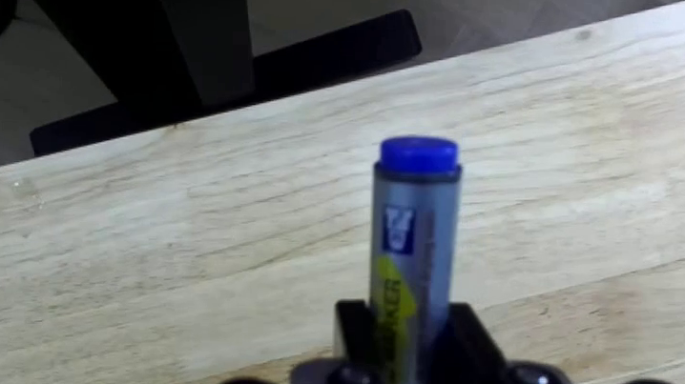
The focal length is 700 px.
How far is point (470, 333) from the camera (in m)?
0.150
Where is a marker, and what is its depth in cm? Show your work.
Pixel: (416, 176)
Opposite edges: (370, 289), (449, 295)
Span in the image = √((449 − 370)² + (295 − 289)²) = 79 px
Physical span ≈ 1.8 cm
Depth = focal length × physical span / span in the image = 700 × 1.8 / 79 = 15.9 cm
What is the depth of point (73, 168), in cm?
38.4
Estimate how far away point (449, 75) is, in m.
0.387
